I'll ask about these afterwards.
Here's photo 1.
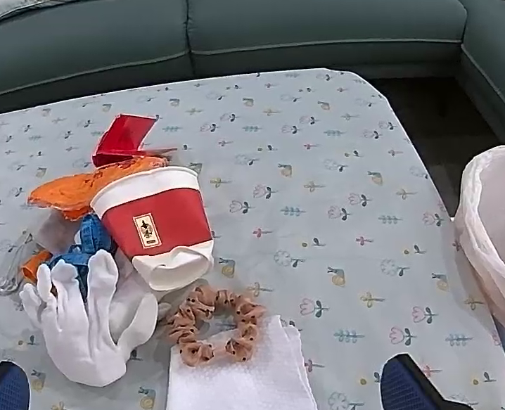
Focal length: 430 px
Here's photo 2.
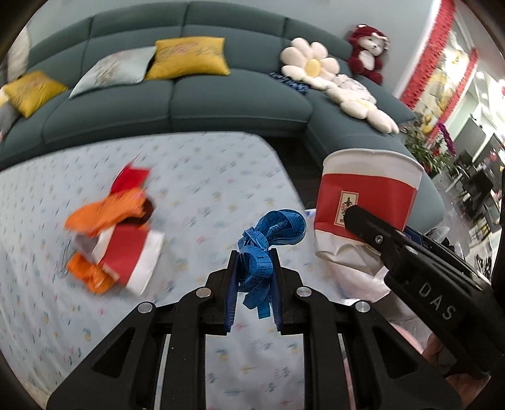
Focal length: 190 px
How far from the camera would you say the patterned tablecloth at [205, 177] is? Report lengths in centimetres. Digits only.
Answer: 36.8
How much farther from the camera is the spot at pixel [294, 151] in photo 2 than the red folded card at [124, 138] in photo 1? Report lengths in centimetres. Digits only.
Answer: 81.7
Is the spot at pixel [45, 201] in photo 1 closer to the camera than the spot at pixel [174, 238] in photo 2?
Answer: Nope
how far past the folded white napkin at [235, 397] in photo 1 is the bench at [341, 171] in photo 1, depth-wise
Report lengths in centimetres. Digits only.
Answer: 16.7
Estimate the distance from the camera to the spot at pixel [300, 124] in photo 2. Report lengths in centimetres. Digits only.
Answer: 93.0
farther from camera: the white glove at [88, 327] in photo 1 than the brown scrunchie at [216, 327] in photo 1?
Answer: Nope
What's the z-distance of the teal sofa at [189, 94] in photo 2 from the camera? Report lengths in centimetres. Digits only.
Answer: 70.8
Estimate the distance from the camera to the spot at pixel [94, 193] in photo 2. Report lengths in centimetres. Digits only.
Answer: 28.4
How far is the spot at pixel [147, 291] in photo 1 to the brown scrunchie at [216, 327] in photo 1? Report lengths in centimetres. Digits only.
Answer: 6.7
